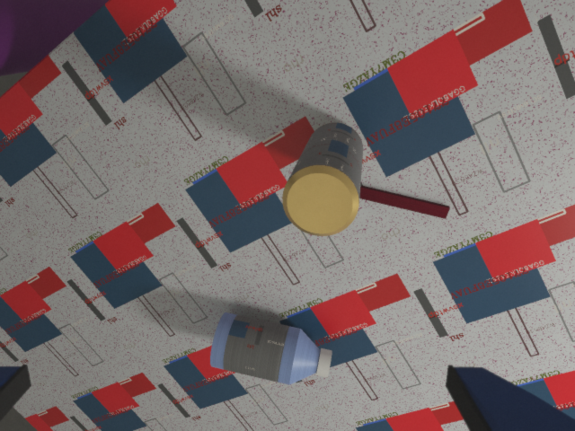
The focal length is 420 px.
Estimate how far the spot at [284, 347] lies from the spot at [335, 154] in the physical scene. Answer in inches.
9.8in.

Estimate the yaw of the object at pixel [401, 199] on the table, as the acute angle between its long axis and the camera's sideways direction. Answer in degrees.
10°.

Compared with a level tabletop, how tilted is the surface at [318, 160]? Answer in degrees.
90°.

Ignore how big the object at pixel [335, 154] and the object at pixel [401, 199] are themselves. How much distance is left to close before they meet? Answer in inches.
0.7in.

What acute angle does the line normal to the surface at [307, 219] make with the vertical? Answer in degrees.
0°.

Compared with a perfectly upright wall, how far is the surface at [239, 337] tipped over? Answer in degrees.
33°.

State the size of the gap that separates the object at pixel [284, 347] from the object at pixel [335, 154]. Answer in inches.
7.2in.

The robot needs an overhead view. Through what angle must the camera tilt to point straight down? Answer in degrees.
27°.

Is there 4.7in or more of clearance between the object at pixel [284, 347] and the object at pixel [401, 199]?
Yes.

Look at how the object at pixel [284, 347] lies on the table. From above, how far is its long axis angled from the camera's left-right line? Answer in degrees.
7°.

